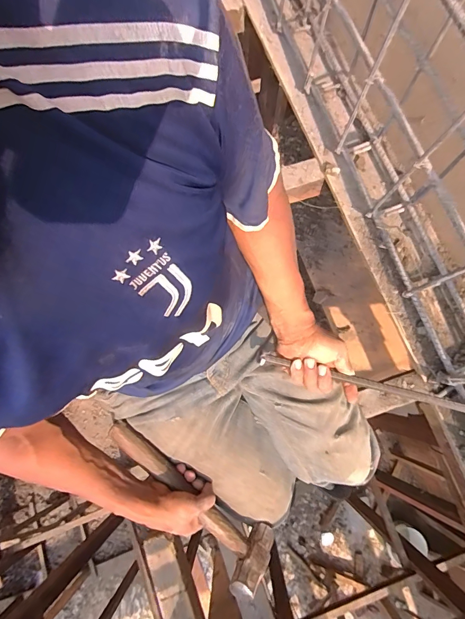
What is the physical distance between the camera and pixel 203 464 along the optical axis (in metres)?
0.559

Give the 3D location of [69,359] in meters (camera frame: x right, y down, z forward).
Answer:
(-0.117, 0.036, 0.259)

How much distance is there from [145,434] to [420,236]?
63.0cm

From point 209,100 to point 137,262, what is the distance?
9.8 centimetres

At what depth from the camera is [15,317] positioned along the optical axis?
7.77 inches

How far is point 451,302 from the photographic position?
684mm

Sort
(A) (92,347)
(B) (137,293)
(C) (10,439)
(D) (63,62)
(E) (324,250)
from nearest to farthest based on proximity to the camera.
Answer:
(D) (63,62), (B) (137,293), (A) (92,347), (C) (10,439), (E) (324,250)

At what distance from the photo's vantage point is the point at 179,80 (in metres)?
0.171

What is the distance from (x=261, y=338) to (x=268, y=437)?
0.578 ft

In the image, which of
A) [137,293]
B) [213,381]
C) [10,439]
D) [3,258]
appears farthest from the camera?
[213,381]

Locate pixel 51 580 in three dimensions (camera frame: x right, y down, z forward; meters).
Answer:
(-0.529, 0.792, 1.056)

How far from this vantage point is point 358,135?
2.517 ft

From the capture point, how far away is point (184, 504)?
1.681 feet

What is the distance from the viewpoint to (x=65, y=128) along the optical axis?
16.1 centimetres

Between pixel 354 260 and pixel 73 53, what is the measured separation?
180.6cm

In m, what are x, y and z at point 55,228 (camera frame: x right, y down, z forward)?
(-0.089, -0.040, 0.181)

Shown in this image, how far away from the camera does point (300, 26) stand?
0.819 meters

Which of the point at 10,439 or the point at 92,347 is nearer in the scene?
the point at 92,347

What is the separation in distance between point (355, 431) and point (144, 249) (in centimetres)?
49.2

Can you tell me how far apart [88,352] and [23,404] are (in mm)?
62

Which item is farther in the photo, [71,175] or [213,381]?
[213,381]

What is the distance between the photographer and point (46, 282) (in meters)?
0.195

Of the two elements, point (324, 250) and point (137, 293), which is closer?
point (137, 293)
